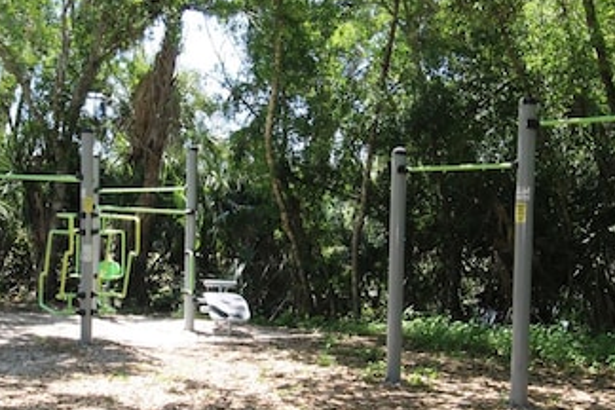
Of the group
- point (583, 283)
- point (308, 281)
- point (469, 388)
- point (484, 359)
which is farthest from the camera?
point (308, 281)

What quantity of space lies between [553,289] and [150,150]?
5653mm

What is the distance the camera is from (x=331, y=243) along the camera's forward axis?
10.6m

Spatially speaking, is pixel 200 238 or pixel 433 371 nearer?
pixel 433 371

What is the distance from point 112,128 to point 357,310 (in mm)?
4908

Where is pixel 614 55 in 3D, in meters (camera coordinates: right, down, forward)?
(2.94, -1.43, 8.88)

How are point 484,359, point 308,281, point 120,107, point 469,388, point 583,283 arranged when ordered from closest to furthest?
1. point 469,388
2. point 484,359
3. point 583,283
4. point 308,281
5. point 120,107

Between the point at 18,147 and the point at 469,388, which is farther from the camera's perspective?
the point at 18,147

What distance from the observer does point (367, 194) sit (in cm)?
963

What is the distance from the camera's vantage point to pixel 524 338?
17.1 ft

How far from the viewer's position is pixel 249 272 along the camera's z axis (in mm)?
11089

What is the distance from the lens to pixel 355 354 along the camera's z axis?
24.4ft

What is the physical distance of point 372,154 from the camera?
374 inches

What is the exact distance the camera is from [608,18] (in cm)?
872

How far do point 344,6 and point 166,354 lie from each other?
463 centimetres

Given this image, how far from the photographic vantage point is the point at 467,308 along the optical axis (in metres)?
9.55

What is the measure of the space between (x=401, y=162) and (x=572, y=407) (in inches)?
74.4

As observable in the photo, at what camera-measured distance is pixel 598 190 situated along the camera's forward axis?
28.2 feet

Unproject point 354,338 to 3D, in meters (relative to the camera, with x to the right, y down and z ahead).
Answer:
(0.44, 1.27, 8.47)

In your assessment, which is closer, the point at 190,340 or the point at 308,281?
the point at 190,340

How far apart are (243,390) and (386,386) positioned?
961 millimetres

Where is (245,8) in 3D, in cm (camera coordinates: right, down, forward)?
(-69, -218, 1003)

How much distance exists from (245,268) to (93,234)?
150 inches
